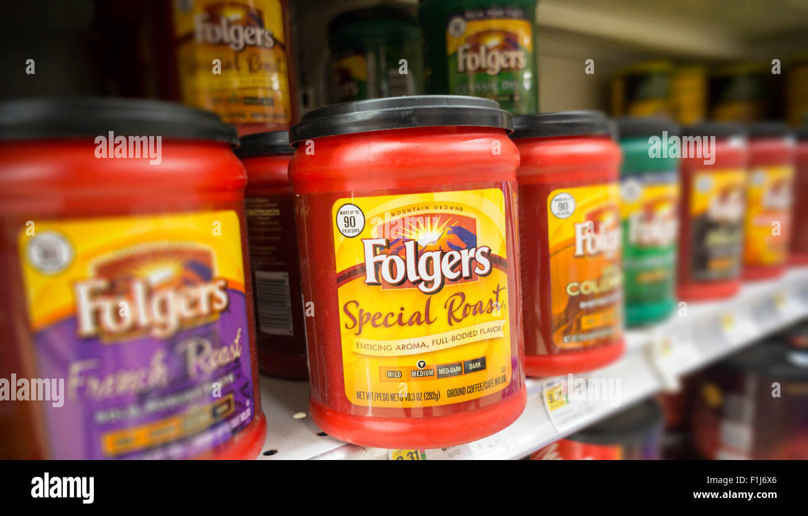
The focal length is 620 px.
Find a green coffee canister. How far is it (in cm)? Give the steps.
Pixel: (649, 216)
Edges: (649, 119), (649, 322)
Span in the image = 322 - 119 = 203 px
Real span ~ 13.9 cm
Distance from the camera = focal length * real span / span in the image = 620 * 13.9 / 203 = 42.5 cm
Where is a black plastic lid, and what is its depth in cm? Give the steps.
Pixel: (399, 115)
Edges: (289, 130), (506, 110)
Span in the image = sqrt((506 - 289)**2 + (130 - 110)**2) = 218 px
Real span ~ 9.0 cm
Distance from the camera = focal length * real span / span in the image = 620 * 9.0 / 218 = 25.6 cm
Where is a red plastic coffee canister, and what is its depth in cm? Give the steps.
Pixel: (411, 270)
Edges: (398, 98), (420, 447)
Span in the image = sqrt((420 - 398)**2 + (447 - 98)**2) = 350 px
Real span ~ 15.0 cm
Distance from the camera = focal length * real span / span in the image = 620 * 15.0 / 350 = 26.6 cm
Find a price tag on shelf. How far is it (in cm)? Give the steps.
Pixel: (564, 403)
Edges: (551, 378), (576, 425)
Span in the image = sqrt((576 - 551)**2 + (425 - 378)**2) = 53 px
Real span ~ 3.1 cm
Distance from the camera = focal length * real span / span in the image = 620 * 3.1 / 53 = 36.3 cm
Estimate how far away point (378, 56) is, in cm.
35.6
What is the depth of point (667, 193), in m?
0.420
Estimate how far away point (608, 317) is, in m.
0.356
